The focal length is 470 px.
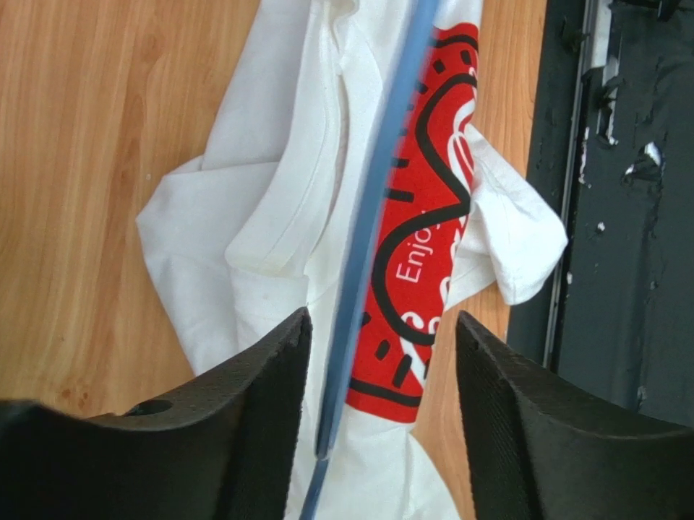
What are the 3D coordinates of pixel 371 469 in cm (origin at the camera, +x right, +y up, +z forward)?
(1.5, -12.3, 27.4)

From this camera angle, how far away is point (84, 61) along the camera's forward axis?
0.314 m

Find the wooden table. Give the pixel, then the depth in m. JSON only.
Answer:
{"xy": [46, 163], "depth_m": 0.311}

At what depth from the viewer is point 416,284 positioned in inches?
10.62

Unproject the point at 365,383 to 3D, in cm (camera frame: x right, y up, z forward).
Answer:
(1.1, -7.3, 27.5)

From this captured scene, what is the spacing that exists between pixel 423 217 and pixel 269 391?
0.193 metres

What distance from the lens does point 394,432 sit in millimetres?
276

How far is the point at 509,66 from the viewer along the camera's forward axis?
0.325m

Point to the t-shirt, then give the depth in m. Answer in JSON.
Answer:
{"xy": [263, 216], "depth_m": 0.249}

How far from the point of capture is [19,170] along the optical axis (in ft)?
1.018

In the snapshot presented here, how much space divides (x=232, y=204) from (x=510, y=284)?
0.572 ft

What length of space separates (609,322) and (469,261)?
0.115 m

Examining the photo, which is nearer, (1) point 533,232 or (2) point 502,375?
(2) point 502,375

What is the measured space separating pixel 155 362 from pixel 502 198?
9.49 inches

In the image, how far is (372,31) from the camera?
0.909 ft

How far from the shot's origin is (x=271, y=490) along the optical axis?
0.097 m

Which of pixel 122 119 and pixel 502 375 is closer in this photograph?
pixel 502 375

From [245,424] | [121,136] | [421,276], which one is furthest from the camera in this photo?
[121,136]

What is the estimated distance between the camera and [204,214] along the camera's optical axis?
10.88 inches

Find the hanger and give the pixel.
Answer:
(378,206)
